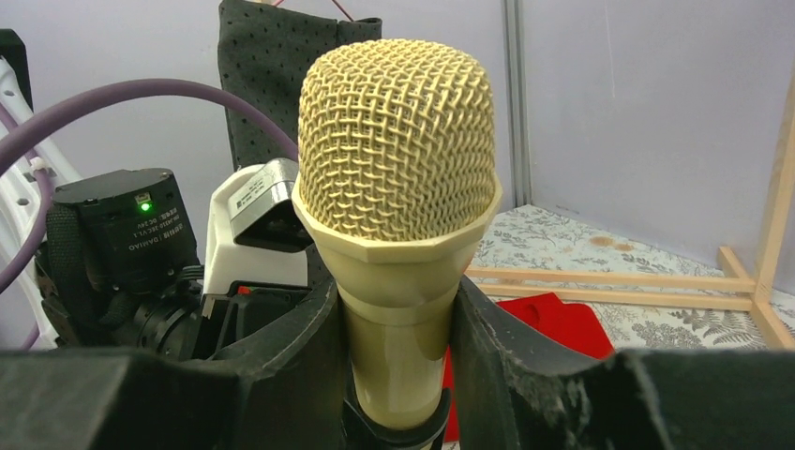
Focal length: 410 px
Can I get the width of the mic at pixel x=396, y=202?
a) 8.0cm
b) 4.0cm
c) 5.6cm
b)

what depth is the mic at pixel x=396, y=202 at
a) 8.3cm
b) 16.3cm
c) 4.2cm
a)

